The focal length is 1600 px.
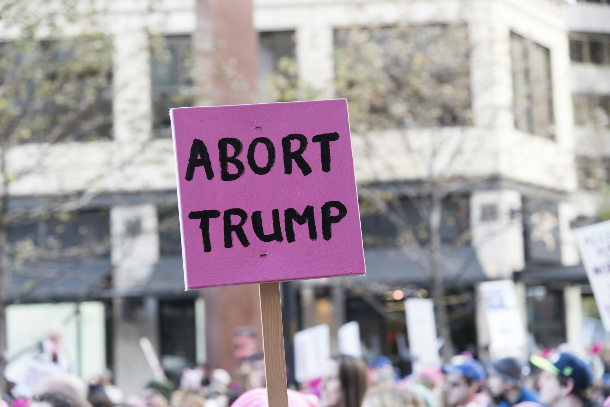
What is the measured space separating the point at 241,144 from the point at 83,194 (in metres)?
17.7

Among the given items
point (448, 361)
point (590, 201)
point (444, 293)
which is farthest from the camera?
point (590, 201)

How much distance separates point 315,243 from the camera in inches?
223

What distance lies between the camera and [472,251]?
37.5m

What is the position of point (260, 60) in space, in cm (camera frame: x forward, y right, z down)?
(4172, -115, -373)

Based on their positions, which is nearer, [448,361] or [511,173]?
[448,361]

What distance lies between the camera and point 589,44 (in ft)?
208

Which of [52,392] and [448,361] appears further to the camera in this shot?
[448,361]

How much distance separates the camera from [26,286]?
21.8 m

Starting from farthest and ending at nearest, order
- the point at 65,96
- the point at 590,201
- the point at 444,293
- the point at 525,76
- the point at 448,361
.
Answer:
the point at 590,201
the point at 444,293
the point at 525,76
the point at 448,361
the point at 65,96

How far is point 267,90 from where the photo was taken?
1619 inches

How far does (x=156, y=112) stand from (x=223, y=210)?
34.0 metres

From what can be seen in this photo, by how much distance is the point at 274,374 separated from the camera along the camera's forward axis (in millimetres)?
5383

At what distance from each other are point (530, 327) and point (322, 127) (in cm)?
3823

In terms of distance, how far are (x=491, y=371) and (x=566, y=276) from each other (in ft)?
86.8

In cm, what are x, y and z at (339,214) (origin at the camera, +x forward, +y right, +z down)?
(573, 12, 4)

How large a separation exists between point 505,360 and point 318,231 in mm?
6705

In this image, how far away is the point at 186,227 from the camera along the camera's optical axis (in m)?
5.45

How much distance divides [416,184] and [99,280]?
30.4ft

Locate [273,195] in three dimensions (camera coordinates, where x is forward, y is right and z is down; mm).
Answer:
(5656, -111, -27)

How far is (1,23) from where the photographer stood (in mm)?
19234

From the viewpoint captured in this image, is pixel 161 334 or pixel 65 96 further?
pixel 161 334

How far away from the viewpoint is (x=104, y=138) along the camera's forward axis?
29359mm
